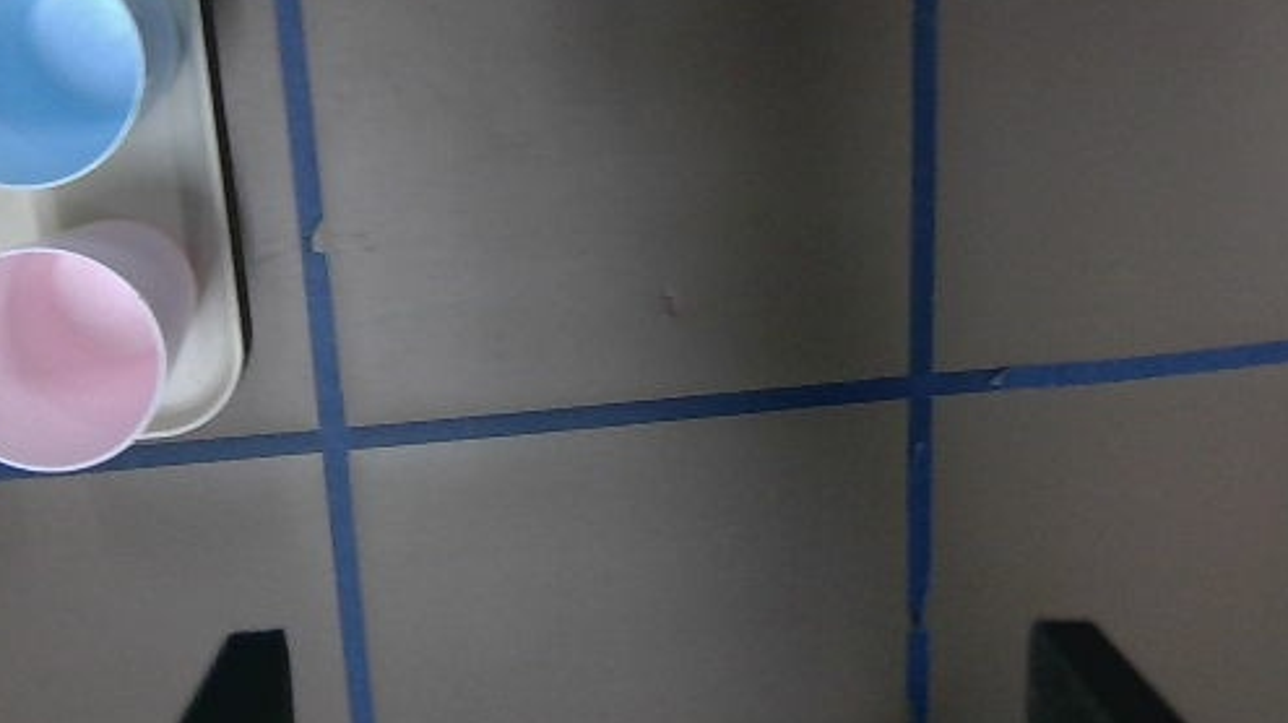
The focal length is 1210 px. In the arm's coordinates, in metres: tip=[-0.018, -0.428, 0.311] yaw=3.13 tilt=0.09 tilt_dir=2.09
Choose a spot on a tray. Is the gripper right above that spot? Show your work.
Tray: pixel (217, 188)
Where the gripper would land: (560, 214)
Offset right in the image ≈ -0.129 m
Offset up in the image ≈ 0.017 m
Image right, in the arm's axes = (cos(yaw), sin(yaw)) = (cos(3.13), sin(3.13)) = (-1.000, 0.012)
Image up, in the arm's axes = (-sin(yaw), cos(yaw)) = (-0.012, -1.000)
Move = offset right × image right + offset up × image up = -0.129 × (-1.000, 0.012) + 0.017 × (-0.012, -1.000) = (0.129, -0.019) m
Goal = tip + move = (-0.018, -0.428) + (0.129, -0.019) = (0.111, -0.447) m
Length of the move = √(0.129² + (-0.019)²) = 0.130 m
Lined up (within 0.02 m)? 0.130 ≥ 0.02, so no
